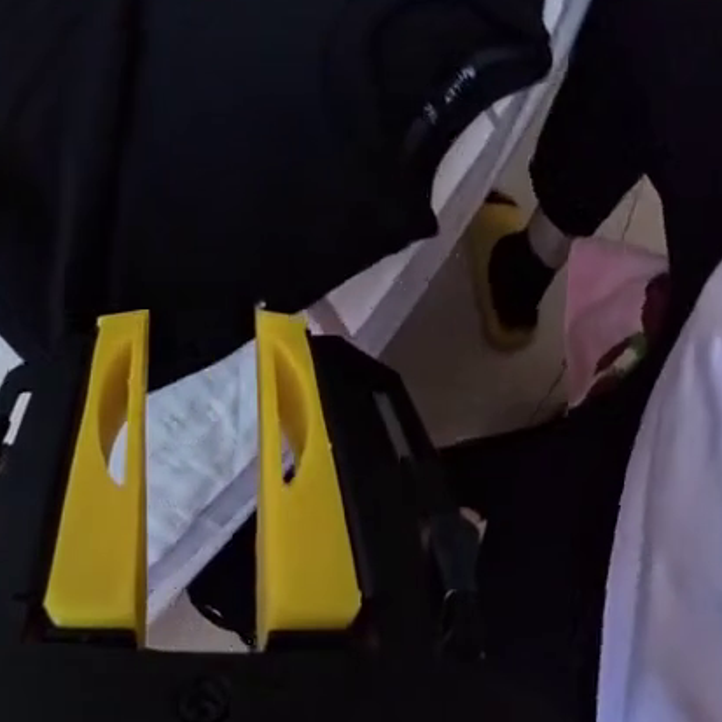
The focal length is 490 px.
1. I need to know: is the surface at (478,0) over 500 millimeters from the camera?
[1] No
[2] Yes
1
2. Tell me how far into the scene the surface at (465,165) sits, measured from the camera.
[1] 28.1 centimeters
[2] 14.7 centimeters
1
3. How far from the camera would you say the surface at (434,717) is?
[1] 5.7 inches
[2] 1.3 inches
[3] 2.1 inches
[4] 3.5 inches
3
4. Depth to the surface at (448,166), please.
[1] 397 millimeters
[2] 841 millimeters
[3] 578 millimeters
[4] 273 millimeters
4
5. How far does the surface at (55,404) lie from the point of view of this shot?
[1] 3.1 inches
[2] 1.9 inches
1
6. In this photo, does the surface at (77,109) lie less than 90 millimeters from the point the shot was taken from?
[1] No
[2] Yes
1
